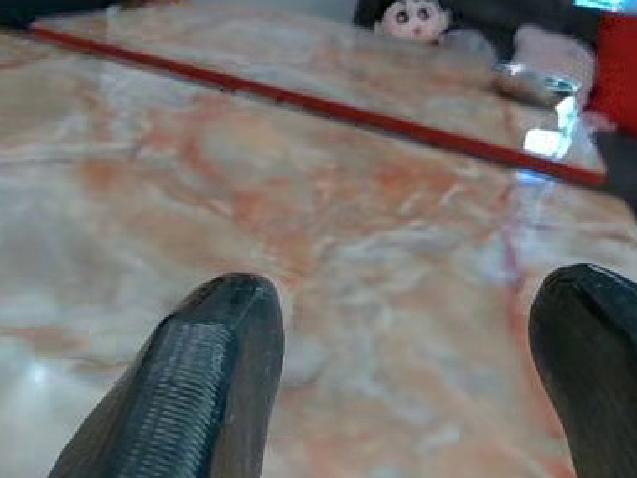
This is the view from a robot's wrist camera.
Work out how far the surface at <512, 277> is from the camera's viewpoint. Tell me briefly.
52.4 centimeters or so.

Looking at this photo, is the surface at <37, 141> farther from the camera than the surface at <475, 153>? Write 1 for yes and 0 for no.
0

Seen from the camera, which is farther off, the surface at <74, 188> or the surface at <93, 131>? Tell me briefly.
The surface at <93, 131>, I'd say.

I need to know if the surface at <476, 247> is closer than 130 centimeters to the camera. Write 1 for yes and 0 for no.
1

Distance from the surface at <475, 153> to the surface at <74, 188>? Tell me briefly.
Somewhere around 56.8 centimeters.

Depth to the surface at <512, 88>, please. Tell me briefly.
Around 122.6 centimeters.

